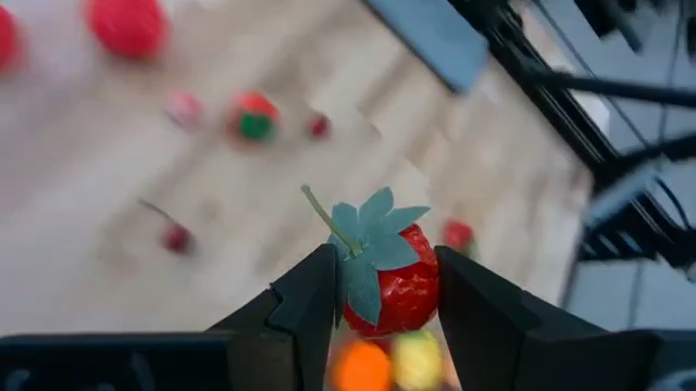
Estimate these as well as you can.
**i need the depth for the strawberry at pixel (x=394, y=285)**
about 92 millimetres

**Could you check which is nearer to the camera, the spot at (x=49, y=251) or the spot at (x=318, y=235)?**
the spot at (x=49, y=251)

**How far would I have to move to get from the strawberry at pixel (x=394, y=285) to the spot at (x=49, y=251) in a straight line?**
about 284 millimetres

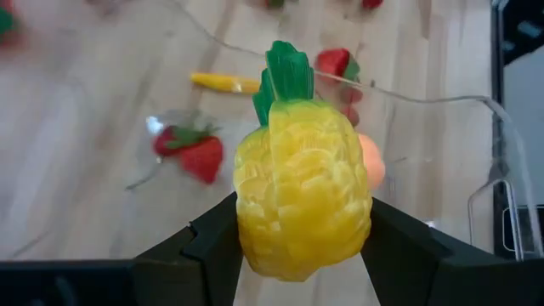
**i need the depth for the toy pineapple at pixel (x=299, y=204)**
about 71 millimetres

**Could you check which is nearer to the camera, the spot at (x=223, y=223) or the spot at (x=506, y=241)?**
the spot at (x=223, y=223)

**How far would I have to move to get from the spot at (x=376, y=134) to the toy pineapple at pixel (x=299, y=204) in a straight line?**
about 227 millimetres

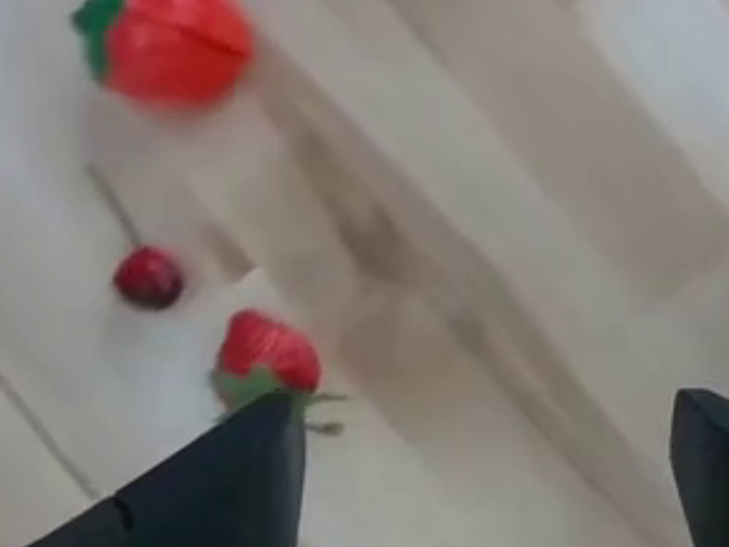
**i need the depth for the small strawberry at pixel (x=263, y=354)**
about 242 millimetres

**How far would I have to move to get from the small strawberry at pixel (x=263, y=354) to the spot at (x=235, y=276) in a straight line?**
about 38 millimetres

